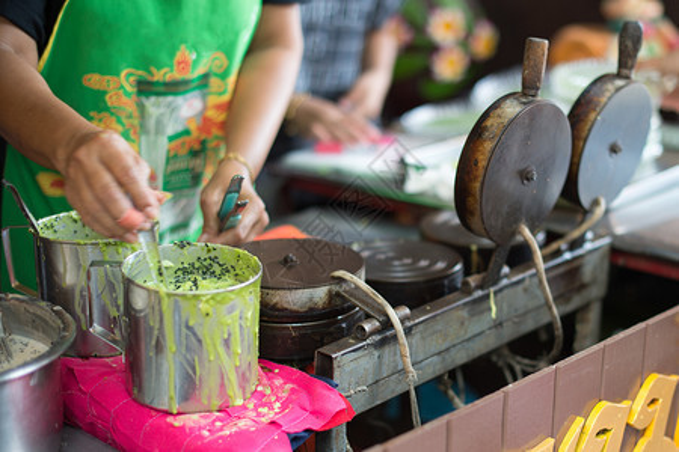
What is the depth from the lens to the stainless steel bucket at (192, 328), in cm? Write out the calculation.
Edge pixels: (191, 243), (191, 413)
Real size across the line of sight: about 21.2 cm
Apparent size = 413 - 243 = 170 px
Focal length: about 770 px
Depth = focal length * real size / apparent size = 770 * 21.2 / 170 = 96.0 cm
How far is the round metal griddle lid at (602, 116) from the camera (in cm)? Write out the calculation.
Edge pixels: (623, 24), (610, 203)
Real size across the line of sight: about 34.0 cm
Apparent size = sqrt((623 - 610)^2 + (203 - 24)^2) = 179 px
Depth = focal length * real size / apparent size = 770 * 34.0 / 179 = 146.3 cm
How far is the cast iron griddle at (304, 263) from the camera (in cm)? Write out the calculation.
Edge pixels: (243, 245), (363, 274)
Real size across the line of sight: about 19.5 cm
Apparent size = sqrt((363 - 243)^2 + (274 - 245)^2) = 123 px
Depth = focal length * real size / apparent size = 770 * 19.5 / 123 = 122.1 cm
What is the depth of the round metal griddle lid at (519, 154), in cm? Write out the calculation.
Edge pixels: (548, 41), (466, 229)
Real size across the line of sight: about 32.6 cm
Apparent size = sqrt((548 - 466)^2 + (229 - 41)^2) = 205 px
Depth = focal length * real size / apparent size = 770 * 32.6 / 205 = 122.4 cm
